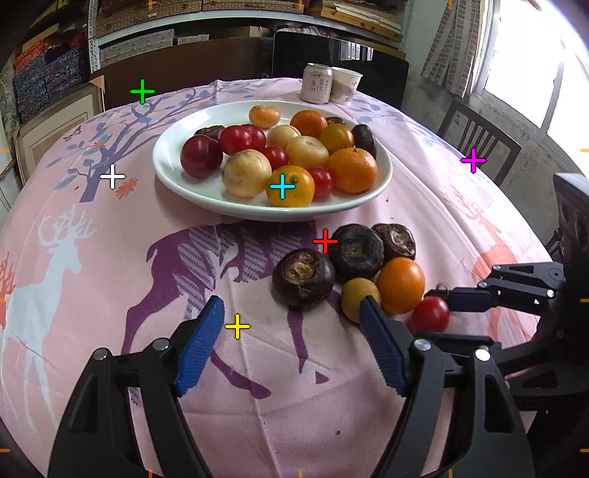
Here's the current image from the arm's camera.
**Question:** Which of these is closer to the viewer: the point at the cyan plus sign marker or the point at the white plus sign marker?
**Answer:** the point at the cyan plus sign marker

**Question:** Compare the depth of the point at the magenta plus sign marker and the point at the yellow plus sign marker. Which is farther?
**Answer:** the point at the magenta plus sign marker

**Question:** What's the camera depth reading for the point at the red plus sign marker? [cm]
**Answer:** 17.9 cm

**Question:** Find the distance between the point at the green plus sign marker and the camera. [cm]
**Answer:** 72.8 cm

